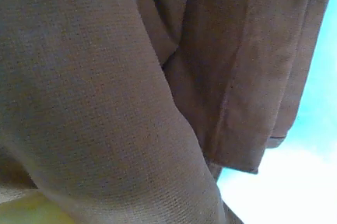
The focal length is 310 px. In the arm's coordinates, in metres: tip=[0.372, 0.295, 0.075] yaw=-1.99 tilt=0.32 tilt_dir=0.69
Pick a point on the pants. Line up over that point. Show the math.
Pants: pixel (103, 131)
Spot straight below the gripper: (213, 202)
Gap right in the image ~ -0.017 m
Gap up in the image ~ 0.034 m
Image right, in the arm's axes = (cos(yaw), sin(yaw)) = (cos(-1.99), sin(-1.99)) = (-0.407, -0.913)
Image up, in the arm's axes = (-sin(yaw), cos(yaw)) = (0.913, -0.407)
Move = gap right * image right + gap up * image up = -0.017 * (-0.407, -0.913) + 0.034 * (0.913, -0.407) = (0.038, 0.002) m
Goal = tip + move = (0.372, 0.295) + (0.038, 0.002) = (0.410, 0.297) m
Length of the move = sqrt(0.038**2 + 0.002**2) = 0.038 m
Lined up to begin with (within 0.02 m)? 0.038 >= 0.02, so no
